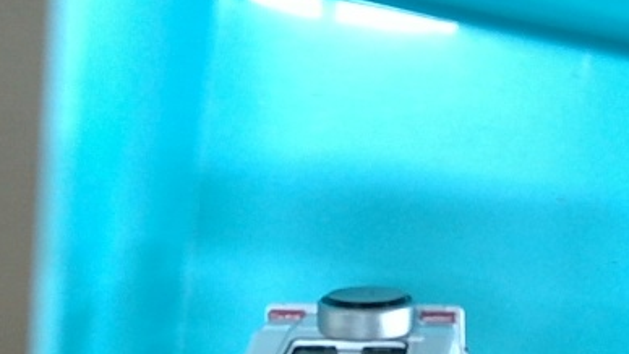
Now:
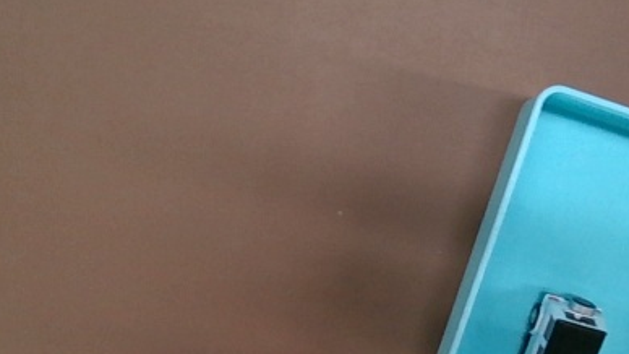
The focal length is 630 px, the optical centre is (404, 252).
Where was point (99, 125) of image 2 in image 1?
out of view
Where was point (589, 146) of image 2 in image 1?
[373, 49]
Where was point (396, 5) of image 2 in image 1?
out of view
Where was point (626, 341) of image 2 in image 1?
out of view
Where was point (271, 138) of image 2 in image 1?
out of view
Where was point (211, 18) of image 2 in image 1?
out of view
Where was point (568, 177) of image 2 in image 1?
[342, 120]
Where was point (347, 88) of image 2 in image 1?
out of view
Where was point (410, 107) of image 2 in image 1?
out of view
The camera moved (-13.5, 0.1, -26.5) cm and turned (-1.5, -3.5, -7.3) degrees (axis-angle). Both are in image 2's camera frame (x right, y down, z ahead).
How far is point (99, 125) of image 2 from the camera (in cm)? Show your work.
In image 1: out of view, so can't triangulate
Estimated depth ≈ 50.4 cm
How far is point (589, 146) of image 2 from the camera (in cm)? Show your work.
In image 1: (373, 49)
Lens distortion: small
With the camera's turn undone = (373, 49) rotated by (1.5, 3.5, 7.3) degrees = (439, 31)
Shift in x = 439 - 589 = -150 px
Pixels from centre = 439 - 404 = 35 px
Depth = (focal length * move right - pixels from centre * move ahead) / shift = (630 * (-13.5) - 35 * (-26.5)) / (-150) = (-8505 - (-927.5)) / (-150) = -7577.5 / (-150) = 50.5 cm
